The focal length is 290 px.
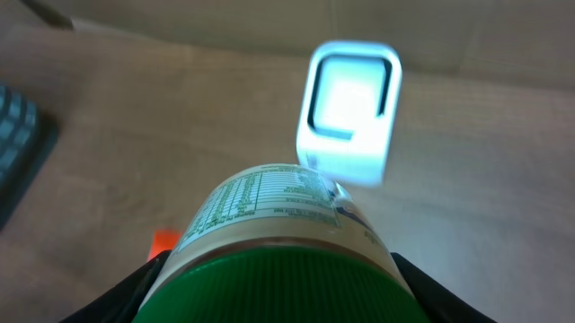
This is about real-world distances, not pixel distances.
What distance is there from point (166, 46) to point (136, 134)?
0.550 feet

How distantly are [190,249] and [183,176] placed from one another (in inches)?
13.07

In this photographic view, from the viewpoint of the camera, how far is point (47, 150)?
464 millimetres

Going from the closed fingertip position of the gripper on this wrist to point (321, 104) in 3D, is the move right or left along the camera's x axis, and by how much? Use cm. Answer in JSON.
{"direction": "right", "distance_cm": 3.6}

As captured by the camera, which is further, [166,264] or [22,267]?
[22,267]

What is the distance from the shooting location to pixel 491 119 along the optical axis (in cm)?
31.6

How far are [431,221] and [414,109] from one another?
131 millimetres

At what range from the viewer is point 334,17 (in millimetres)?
336

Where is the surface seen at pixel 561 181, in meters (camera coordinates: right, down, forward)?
(0.267, 0.020, 0.278)

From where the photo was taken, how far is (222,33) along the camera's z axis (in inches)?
17.69

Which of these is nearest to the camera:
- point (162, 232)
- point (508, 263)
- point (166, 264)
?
point (166, 264)

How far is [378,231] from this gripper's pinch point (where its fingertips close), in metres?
0.23

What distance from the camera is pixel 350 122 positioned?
280 mm

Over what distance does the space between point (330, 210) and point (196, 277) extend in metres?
0.04

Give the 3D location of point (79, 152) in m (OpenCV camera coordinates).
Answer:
(-0.319, -0.012, 0.448)

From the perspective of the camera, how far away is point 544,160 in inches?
11.36

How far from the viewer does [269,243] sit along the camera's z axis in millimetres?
65

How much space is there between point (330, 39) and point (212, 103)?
0.604 ft

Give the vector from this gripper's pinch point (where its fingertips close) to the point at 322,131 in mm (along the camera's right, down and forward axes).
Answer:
(37, -64, 193)

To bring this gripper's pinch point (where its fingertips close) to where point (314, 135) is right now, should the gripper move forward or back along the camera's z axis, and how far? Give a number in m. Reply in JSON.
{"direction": "forward", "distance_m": 0.196}

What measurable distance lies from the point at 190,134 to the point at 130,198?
118 millimetres

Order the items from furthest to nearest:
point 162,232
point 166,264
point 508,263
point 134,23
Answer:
point 134,23
point 162,232
point 508,263
point 166,264

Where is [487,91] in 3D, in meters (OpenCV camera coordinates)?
(0.231, -0.079, 0.329)

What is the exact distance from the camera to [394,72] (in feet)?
0.88

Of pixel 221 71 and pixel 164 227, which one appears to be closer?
pixel 164 227

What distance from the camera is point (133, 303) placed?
6.4cm

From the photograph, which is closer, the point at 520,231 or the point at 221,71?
the point at 520,231
